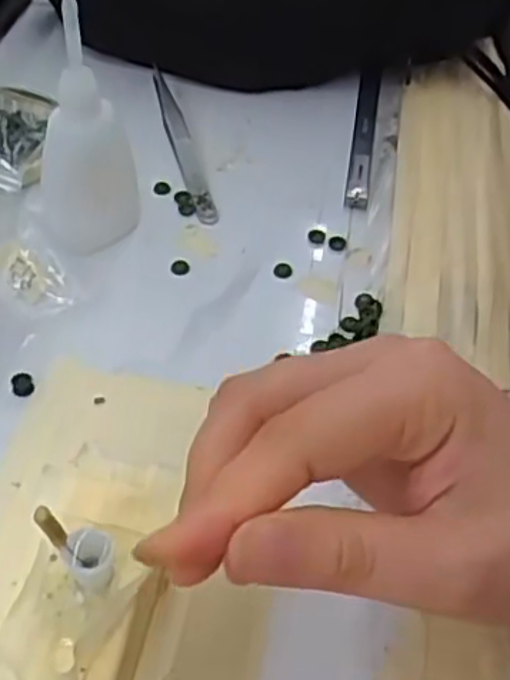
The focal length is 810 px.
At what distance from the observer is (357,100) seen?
448 mm

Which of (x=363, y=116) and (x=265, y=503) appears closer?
(x=265, y=503)

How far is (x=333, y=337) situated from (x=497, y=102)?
0.201 meters

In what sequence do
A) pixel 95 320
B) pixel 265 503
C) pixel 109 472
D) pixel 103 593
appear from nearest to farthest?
pixel 265 503, pixel 103 593, pixel 109 472, pixel 95 320

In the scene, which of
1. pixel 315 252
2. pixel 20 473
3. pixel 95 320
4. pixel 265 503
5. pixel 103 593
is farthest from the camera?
pixel 315 252

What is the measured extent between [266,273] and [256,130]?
0.108 metres

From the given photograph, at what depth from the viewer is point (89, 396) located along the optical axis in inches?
12.63

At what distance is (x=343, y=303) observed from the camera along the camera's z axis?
363 mm

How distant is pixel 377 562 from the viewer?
186 millimetres

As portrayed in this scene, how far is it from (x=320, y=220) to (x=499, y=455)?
21.8 centimetres

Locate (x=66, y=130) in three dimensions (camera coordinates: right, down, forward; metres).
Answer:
(-0.078, -0.086, 0.335)

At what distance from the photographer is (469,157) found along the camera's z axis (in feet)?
1.414

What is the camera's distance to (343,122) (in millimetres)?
444

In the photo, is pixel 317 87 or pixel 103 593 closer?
pixel 103 593

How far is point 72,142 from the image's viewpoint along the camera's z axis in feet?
1.108

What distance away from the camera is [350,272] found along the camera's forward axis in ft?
1.231

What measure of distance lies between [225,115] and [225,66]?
0.033 m

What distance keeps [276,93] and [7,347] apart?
0.233 m

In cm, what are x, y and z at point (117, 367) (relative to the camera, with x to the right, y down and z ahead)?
(-5.6, 1.1, 32.9)

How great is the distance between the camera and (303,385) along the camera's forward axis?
20.5 centimetres

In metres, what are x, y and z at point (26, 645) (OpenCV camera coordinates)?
(-0.063, 0.084, 0.218)

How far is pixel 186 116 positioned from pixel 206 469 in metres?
0.291
